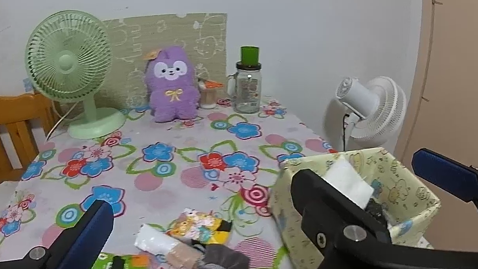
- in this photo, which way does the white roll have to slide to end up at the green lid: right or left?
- right
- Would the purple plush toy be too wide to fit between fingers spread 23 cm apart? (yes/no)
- no
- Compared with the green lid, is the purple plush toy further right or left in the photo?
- left
